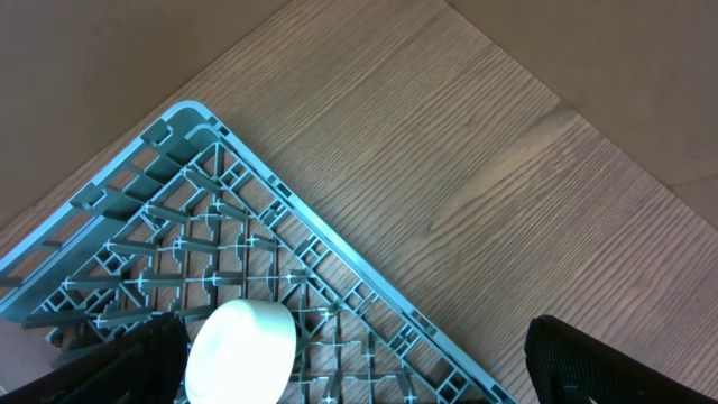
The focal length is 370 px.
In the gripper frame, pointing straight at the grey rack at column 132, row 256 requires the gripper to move down.
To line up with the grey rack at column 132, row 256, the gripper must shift left.
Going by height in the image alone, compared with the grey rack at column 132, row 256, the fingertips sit lower.
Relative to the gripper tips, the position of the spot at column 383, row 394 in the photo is lower.
